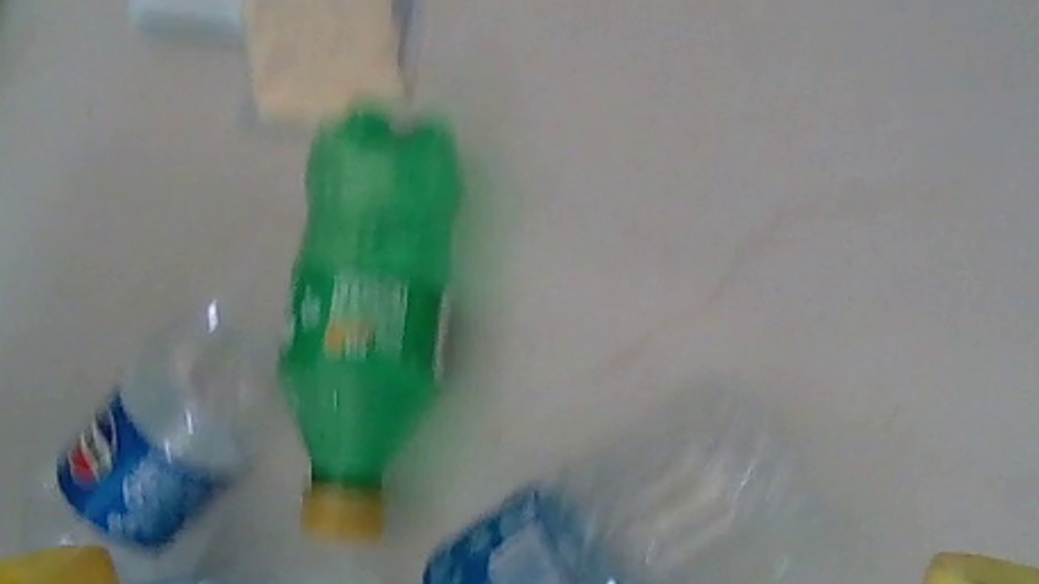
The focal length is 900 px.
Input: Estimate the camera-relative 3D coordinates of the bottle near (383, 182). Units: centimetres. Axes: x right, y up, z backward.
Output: (-4.5, 3.3, -32.3)
